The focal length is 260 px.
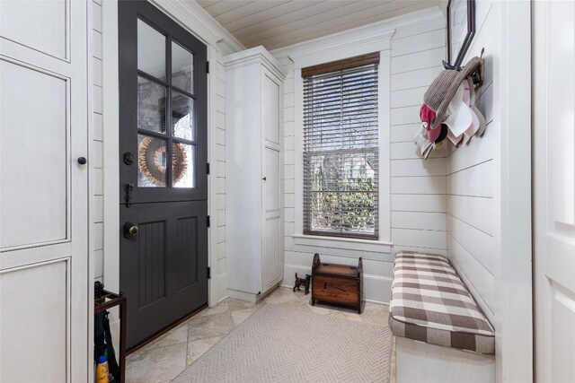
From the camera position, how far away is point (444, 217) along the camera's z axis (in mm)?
2301

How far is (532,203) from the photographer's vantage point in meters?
0.93

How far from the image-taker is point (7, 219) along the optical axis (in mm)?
874

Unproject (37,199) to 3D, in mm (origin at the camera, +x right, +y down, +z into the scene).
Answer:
(-922, 30, 949)

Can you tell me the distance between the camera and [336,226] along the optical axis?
273cm

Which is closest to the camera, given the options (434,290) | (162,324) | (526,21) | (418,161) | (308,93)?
(526,21)

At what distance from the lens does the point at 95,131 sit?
1511 mm

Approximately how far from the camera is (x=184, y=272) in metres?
2.14

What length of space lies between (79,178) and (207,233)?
141 centimetres

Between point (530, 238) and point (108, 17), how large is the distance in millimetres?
2401

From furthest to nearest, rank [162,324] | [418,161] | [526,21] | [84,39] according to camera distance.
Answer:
[418,161] → [162,324] → [84,39] → [526,21]

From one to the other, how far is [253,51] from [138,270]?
83.7 inches

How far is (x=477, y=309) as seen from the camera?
4.00ft

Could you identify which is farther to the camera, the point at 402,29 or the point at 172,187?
the point at 402,29

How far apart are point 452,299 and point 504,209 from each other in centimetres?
62

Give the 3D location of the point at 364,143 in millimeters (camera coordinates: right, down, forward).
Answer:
(772, -479, 2590)

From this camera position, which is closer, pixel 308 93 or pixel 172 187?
pixel 172 187

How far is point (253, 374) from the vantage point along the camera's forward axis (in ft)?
4.95

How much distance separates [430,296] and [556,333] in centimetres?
56

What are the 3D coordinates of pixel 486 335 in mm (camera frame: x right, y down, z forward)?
(796, 579, 1030)

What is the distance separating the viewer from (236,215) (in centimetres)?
259

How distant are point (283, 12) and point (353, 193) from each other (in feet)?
5.97

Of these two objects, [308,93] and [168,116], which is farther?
[308,93]
